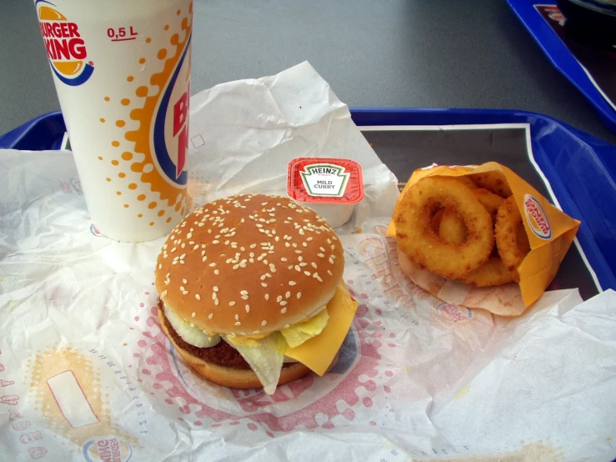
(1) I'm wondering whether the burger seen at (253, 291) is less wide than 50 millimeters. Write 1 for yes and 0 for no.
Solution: 0
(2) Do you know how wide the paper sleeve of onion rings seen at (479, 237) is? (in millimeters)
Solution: 107 millimeters
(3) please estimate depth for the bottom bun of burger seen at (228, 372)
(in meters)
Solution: 0.459 meters
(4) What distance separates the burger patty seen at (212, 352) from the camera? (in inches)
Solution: 18.2 inches
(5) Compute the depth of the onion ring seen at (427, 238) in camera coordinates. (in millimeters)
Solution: 523 millimeters
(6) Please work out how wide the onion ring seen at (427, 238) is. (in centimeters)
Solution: 6.5 centimeters
